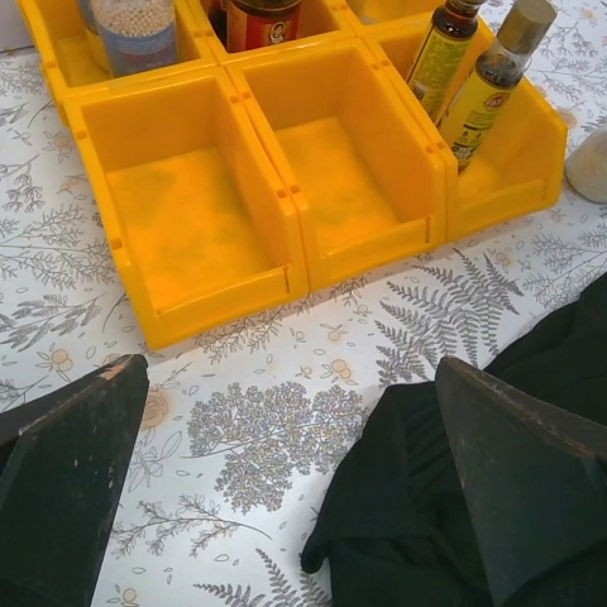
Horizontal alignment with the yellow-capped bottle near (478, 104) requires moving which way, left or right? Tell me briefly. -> I'd say right.
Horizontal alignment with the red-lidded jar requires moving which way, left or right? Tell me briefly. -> I'd say left.
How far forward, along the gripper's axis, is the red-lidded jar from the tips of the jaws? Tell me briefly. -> It's 0.328 metres.
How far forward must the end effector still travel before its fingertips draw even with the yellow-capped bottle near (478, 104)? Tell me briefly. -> Still 0.286 metres.
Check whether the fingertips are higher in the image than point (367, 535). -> Yes.
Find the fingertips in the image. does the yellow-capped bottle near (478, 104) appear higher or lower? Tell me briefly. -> In the image, the yellow-capped bottle near (478, 104) appears higher than the fingertips.
